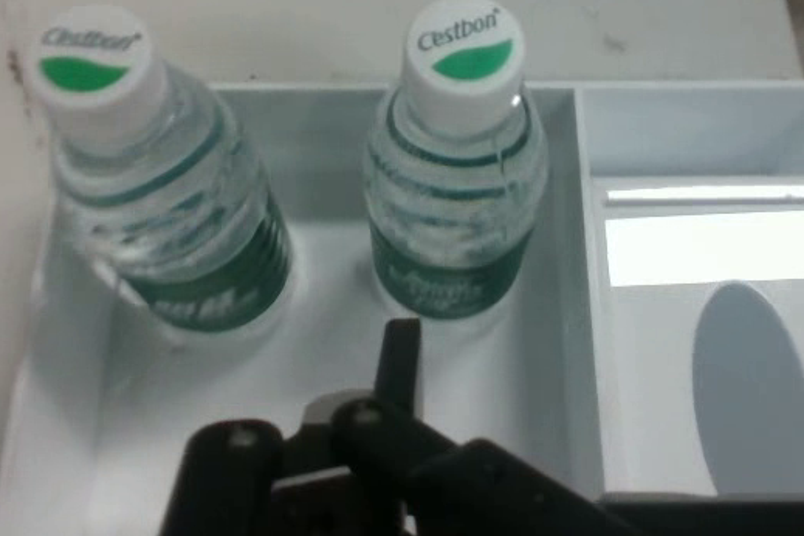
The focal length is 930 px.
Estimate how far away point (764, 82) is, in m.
0.368
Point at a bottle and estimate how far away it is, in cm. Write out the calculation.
Pixel: (457, 152)
Edge pixels: (370, 132), (544, 182)
Span in pixels = √((544 - 370)² + (182 - 132)²) = 181 px
Actual span ≈ 5.6 cm
Distance = focal length × actual span / span in pixels = 930 × 5.6 / 181 = 28.8 cm
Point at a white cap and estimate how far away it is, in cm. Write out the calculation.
Pixel: (463, 51)
Edge pixels: (404, 57), (520, 73)
Span in pixels = √((520 - 404)² + (73 - 57)²) = 117 px
Actual span ≈ 3.0 cm
Distance = focal length × actual span / span in pixels = 930 × 3.0 / 117 = 23.8 cm
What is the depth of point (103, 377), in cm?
38.0
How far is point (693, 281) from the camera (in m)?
0.333
